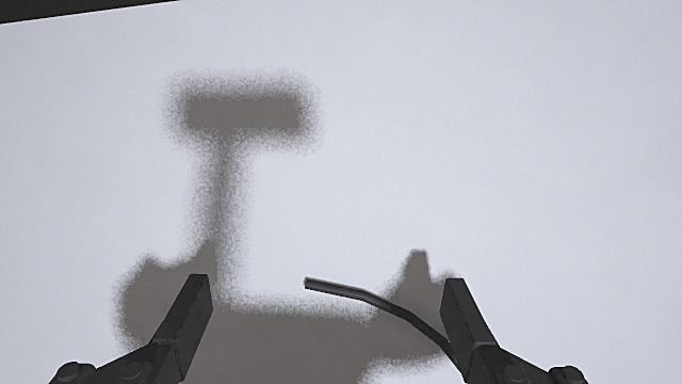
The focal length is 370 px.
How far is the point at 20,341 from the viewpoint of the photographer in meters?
0.161

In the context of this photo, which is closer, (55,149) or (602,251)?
(602,251)

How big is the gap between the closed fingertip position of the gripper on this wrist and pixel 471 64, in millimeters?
124

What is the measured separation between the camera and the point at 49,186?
0.574 feet

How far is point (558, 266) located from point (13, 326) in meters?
0.237

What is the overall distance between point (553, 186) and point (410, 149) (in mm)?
63

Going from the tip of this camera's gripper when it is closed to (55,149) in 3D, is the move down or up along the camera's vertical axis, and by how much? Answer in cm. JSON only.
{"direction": "up", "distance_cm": 5.7}

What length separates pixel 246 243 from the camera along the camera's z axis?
16.3cm

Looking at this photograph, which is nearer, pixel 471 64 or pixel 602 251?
pixel 602 251

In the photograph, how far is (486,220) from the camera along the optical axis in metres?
0.157

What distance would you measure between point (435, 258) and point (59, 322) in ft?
0.548

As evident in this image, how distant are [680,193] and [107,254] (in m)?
0.250

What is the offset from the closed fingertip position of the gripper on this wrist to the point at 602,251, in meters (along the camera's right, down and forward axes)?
(0.113, -0.012, 0.021)

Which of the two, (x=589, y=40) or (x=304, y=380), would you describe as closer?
(x=304, y=380)

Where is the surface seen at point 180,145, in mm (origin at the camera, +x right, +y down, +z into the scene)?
(-76, -22, 174)

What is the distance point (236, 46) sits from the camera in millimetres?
183

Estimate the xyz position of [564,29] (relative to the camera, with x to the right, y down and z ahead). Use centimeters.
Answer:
(10.5, -7.6, 17.2)

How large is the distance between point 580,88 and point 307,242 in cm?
14.1

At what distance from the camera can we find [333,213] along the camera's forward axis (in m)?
0.163

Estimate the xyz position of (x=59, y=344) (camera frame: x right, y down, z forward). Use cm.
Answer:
(-12.3, 6.6, 16.0)

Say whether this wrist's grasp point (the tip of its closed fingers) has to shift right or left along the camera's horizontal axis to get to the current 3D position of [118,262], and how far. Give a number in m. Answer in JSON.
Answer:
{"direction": "left", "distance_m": 0.095}

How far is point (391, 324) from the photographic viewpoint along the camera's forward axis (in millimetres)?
152

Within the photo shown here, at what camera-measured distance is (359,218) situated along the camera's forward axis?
0.530 feet

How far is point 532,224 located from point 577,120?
5.2 centimetres

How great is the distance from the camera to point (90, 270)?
0.543 ft
